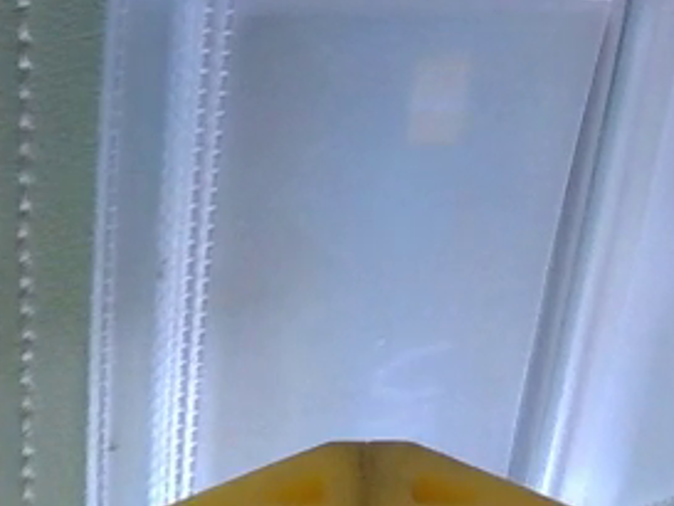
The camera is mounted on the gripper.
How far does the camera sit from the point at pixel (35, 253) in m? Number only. 0.107
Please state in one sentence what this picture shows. The picture shows a close view of pale, translucent, plastic-like material with ridged strips running along it, beside a green surface, with yellow gripper fingers at the bottom edge.
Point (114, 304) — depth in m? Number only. 0.109
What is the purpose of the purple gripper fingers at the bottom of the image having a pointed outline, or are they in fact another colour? They are yellow, not purple.
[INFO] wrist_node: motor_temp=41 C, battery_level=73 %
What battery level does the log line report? 73 %
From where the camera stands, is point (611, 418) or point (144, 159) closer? point (144, 159)
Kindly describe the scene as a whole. A pale, bluish, translucent material fills most of the view, with ridged strips running along its left part and glossy folds on the right. A green area with a line of small, light, bead-like marks lies along the left edge. A yellow gripper is visible at the bottom, and the image is somewhat blurred.
